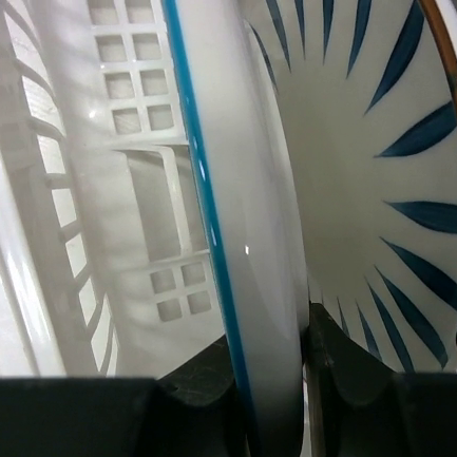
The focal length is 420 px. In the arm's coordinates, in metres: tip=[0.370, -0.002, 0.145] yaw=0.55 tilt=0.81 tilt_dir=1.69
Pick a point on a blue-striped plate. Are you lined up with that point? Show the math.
Blue-striped plate: pixel (374, 158)
Where the gripper would land if lowered straight down: (206, 257)
Offset right in the picture ≈ 0.024 m
Offset up in the picture ≈ 0.052 m
Picture right, in the arm's axes = (cos(yaw), sin(yaw)) = (cos(0.55), sin(0.55)) = (0.853, 0.523)
Picture up, in the arm's axes = (-sin(yaw), cos(yaw)) = (-0.523, 0.853)
Move = offset right × picture right + offset up × picture up = 0.024 × (0.853, 0.523) + 0.052 × (-0.523, 0.853) = (-0.007, 0.057) m
Target = tip + move = (0.370, -0.002) + (-0.007, 0.057) = (0.363, 0.055) m
Distance to move = √((-0.007)² + 0.057²) = 0.057 m
Lined up (within 0.02 m)? 0.057 ≥ 0.02, so no
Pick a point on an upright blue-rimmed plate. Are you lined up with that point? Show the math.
Upright blue-rimmed plate: pixel (247, 211)
Where the gripper would land if lowered straight down: (206, 257)
Offset right in the picture ≈ -0.033 m (measured parallel to the ground, though from here the point appears right of the landing spot)
Offset up in the picture ≈ 0.038 m
Picture right, in the arm's axes = (cos(yaw), sin(yaw)) = (cos(0.55), sin(0.55)) = (0.853, 0.523)
Picture up, in the arm's axes = (-sin(yaw), cos(yaw)) = (-0.523, 0.853)
Move = offset right × picture right + offset up × picture up = -0.033 × (0.853, 0.523) + 0.038 × (-0.523, 0.853) = (-0.048, 0.015) m
Target = tip + move = (0.370, -0.002) + (-0.048, 0.015) = (0.322, 0.013) m
Distance to move = √((-0.048)² + 0.015²) = 0.050 m
Lined up (within 0.02 m)? 0.050 ≥ 0.02, so no
